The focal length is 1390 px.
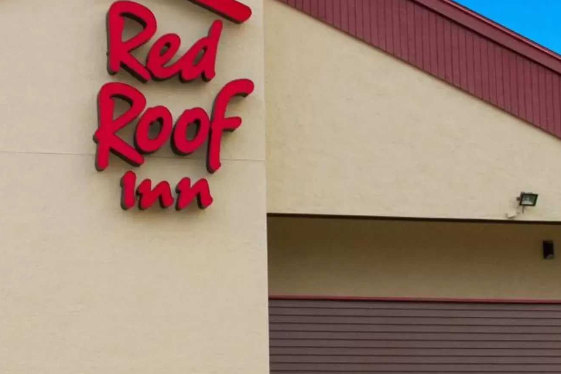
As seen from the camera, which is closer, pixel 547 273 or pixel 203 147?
pixel 203 147

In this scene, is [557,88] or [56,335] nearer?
[56,335]

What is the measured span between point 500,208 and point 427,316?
7.75ft

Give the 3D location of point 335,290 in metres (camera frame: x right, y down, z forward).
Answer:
(0.88, 1.66, 22.20)

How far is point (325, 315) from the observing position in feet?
64.7

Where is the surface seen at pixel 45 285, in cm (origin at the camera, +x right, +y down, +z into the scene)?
(-302, 126, 1770)

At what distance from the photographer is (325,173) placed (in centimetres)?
2080

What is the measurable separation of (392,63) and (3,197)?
6.79m

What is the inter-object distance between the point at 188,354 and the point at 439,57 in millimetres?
6601

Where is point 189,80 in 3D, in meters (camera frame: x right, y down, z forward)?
(-1.21, -1.42, 18.47)

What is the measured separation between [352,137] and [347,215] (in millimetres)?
1205

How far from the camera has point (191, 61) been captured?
18.4 meters

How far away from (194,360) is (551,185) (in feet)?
22.6

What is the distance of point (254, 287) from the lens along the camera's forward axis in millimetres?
18444

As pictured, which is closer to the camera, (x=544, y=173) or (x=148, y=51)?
(x=148, y=51)

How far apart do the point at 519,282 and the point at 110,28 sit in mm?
8669

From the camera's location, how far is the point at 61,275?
17.8 m

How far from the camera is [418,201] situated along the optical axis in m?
21.2

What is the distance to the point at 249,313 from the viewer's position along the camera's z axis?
18373mm

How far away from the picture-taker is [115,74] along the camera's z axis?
60.0ft

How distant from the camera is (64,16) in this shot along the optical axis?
18.3m
